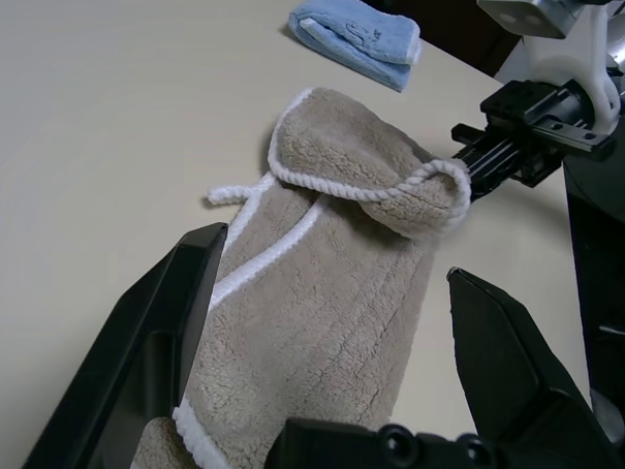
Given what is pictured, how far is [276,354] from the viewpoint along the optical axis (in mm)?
213

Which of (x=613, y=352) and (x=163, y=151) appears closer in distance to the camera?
(x=163, y=151)

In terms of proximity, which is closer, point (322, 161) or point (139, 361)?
point (139, 361)

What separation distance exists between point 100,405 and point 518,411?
0.079 meters

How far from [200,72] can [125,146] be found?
125 mm

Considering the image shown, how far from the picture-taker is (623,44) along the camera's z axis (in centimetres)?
29.1

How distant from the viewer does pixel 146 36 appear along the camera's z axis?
0.373 meters

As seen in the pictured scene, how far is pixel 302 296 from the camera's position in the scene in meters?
0.240

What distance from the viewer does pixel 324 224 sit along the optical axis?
0.276 m

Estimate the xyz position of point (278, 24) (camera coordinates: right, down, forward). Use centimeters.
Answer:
(-4.1, -25.1, 48.7)

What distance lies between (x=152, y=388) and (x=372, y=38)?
470mm

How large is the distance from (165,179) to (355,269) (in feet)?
0.453

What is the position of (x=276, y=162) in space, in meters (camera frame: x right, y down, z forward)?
(-0.026, -0.052, 0.298)

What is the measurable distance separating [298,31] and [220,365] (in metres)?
0.399

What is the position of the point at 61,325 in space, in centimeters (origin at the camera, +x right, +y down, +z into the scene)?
(-11.8, 4.3, 19.2)

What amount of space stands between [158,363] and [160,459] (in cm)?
11.6

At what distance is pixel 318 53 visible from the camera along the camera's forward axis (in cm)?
47.6

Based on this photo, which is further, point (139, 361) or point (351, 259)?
point (351, 259)

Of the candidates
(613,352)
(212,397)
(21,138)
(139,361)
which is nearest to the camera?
(139,361)

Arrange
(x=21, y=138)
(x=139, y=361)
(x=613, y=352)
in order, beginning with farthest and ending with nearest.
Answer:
(x=613, y=352) → (x=21, y=138) → (x=139, y=361)

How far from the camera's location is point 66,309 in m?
0.198

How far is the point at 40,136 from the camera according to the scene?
260 mm

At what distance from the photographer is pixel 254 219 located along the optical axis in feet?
0.867
